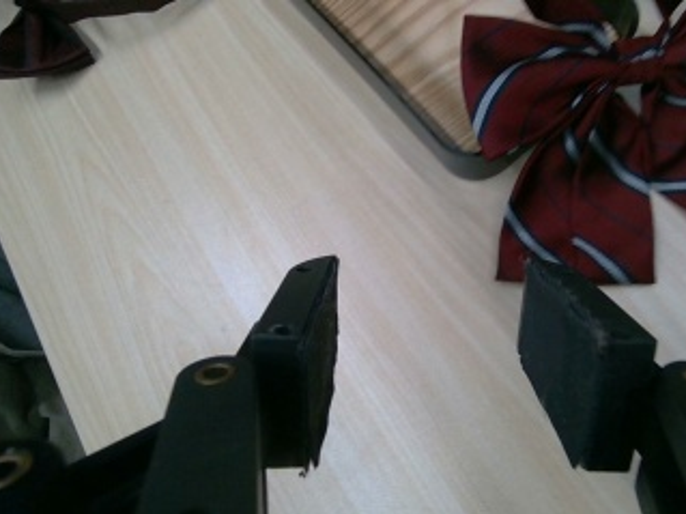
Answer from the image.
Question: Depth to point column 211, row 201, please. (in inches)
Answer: around 10.1 inches

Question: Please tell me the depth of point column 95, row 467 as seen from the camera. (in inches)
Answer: around 2.5 inches

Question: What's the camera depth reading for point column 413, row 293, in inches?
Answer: around 8.3 inches

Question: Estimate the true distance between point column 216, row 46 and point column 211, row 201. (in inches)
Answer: around 3.7 inches

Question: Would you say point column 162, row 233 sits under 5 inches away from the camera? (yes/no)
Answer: no

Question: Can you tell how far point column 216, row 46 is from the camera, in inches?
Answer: around 10.9 inches

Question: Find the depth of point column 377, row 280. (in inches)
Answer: around 8.6 inches

